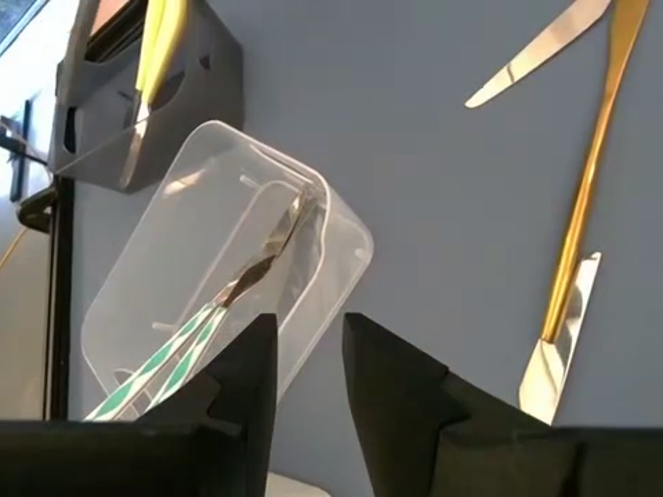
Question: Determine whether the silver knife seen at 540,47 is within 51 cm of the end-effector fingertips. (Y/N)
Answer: Y

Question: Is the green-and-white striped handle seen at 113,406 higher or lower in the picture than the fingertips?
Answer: lower

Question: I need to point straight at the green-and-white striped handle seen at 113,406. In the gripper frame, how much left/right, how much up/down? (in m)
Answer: left: 0.106 m, then down: 0.130 m

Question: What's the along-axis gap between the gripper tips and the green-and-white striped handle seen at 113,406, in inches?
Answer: roughly 5.2 in

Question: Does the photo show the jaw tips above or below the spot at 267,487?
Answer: above

